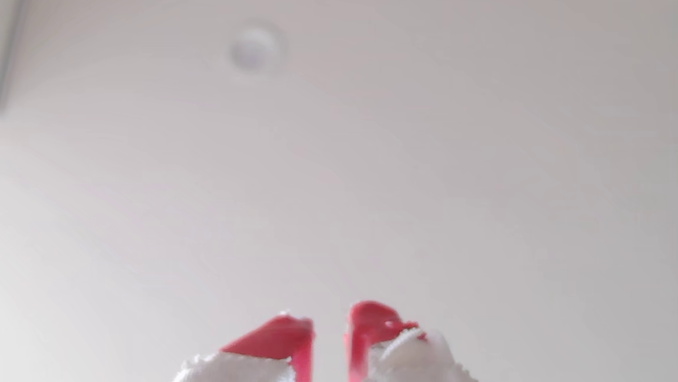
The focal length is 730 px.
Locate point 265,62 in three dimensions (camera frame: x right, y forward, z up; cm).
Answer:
(-8.5, 83.7, 15.1)

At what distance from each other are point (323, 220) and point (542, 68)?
330 mm

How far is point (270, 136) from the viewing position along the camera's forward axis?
2.696ft

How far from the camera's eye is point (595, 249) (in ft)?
2.67

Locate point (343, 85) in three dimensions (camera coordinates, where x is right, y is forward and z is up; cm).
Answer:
(0.6, 83.7, 12.2)

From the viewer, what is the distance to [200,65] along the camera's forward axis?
2.730 ft

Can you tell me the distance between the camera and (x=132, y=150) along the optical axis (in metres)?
0.81

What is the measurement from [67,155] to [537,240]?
55.6cm

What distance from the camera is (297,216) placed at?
807 mm

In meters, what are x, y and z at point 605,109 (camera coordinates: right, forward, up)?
(0.338, 0.849, 0.101)

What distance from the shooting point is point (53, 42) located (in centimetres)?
82.3

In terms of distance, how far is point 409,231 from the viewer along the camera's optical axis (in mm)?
810

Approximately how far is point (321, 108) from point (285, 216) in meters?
0.13

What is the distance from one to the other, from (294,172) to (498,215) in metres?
0.24

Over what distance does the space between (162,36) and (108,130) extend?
131mm

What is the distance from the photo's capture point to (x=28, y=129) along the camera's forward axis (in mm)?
803

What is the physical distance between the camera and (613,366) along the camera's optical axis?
0.79 m

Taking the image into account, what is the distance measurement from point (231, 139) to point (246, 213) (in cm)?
8.7
